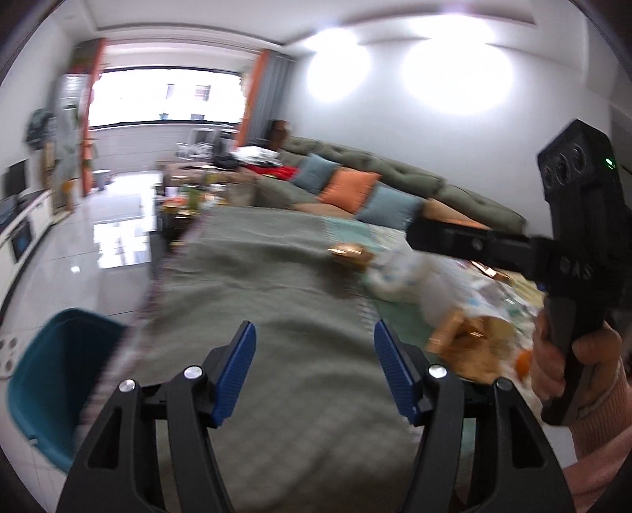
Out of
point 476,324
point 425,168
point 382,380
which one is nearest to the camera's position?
point 382,380

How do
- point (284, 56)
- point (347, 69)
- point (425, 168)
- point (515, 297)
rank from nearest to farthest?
1. point (515, 297)
2. point (425, 168)
3. point (347, 69)
4. point (284, 56)

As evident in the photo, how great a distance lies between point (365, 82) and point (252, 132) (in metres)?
1.886

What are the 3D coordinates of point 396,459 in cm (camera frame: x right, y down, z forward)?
(5.2, 13.1, 11.4)

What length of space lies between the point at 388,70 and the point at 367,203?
1578 mm

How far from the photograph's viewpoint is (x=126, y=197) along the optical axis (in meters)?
2.236

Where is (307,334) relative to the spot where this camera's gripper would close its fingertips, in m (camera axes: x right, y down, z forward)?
(-0.009, 0.026, 0.066)

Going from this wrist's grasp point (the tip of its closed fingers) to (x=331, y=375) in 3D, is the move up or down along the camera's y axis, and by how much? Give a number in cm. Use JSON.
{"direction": "down", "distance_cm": 5.1}

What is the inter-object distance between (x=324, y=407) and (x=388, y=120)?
245.9cm

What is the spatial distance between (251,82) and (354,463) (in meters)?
4.029

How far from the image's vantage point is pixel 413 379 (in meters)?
0.070

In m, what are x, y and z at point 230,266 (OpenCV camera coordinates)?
(-0.096, 0.005, 0.256)

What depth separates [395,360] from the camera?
83 millimetres

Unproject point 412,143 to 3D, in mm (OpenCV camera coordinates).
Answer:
(846, -1055, 1858)

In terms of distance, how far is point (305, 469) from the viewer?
0.336 feet

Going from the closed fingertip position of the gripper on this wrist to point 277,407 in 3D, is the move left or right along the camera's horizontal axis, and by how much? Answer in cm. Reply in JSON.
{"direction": "left", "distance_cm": 2.6}

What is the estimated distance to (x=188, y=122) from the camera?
11.532ft

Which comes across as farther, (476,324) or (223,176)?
(223,176)

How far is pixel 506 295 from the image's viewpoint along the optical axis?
1.295 ft

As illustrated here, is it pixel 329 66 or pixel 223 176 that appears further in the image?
pixel 329 66

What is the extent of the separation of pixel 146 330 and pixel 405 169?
2016 millimetres

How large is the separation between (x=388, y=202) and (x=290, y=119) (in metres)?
2.432

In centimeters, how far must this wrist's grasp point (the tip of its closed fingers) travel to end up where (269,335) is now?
7.0

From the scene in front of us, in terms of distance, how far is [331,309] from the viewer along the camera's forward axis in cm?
24.2

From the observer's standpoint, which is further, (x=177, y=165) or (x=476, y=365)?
(x=177, y=165)

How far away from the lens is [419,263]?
0.261 meters

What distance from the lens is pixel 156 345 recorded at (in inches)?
5.72
